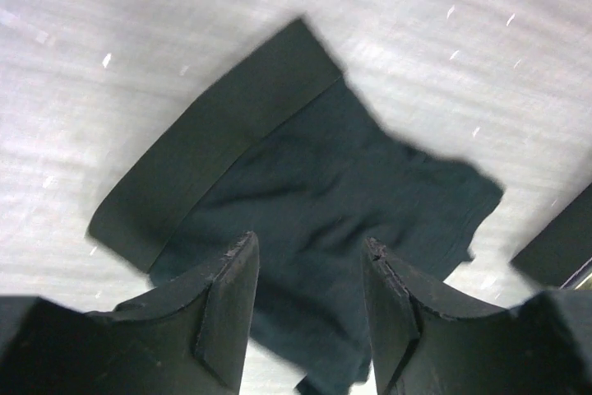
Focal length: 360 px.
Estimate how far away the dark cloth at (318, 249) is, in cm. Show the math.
Physical size ≈ 15.9 cm
Endpoints: (253, 338), (398, 142)
Apparent size = sqrt((398 - 253)^2 + (338 - 142)^2) = 244 px
Distance from the camera = focal length * physical size / apparent size = 360 * 15.9 / 244 = 23.5 cm
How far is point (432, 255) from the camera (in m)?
0.264
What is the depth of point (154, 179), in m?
0.191
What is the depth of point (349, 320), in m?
0.253
